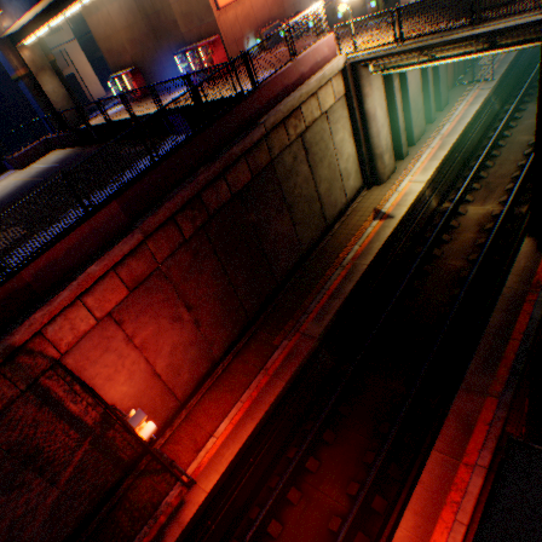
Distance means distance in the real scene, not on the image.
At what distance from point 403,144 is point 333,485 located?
16.7 metres

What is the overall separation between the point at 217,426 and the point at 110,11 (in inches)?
1071

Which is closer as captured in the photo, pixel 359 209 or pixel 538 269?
pixel 538 269

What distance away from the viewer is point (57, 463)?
9.74 meters

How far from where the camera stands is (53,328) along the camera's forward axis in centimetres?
907

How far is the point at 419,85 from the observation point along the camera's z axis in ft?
69.6

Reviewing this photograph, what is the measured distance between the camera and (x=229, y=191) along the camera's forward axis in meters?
13.0

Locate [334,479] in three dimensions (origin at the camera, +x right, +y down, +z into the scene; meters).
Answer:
(1.75, 5.96, 11.22)

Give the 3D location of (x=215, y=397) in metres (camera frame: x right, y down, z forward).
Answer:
(-1.94, 4.36, 13.11)

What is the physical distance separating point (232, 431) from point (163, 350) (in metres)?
3.31

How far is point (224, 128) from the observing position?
1265 centimetres

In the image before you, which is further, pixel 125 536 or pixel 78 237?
pixel 125 536

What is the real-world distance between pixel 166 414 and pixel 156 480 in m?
1.97

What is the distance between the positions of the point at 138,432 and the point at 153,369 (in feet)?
8.28

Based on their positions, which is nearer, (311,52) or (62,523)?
(62,523)

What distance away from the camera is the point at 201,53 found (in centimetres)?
2230

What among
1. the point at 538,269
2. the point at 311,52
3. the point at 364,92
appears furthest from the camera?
the point at 364,92

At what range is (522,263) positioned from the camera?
13.7m

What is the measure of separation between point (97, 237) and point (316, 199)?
32.9 feet

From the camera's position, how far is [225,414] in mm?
12475

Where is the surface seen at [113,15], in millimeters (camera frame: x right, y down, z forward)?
(-10635, -17100, 25071)

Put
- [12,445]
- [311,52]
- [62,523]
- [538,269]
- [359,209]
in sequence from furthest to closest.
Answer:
[359,209] > [311,52] > [538,269] > [62,523] > [12,445]

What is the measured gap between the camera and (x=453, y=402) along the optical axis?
35.3 ft
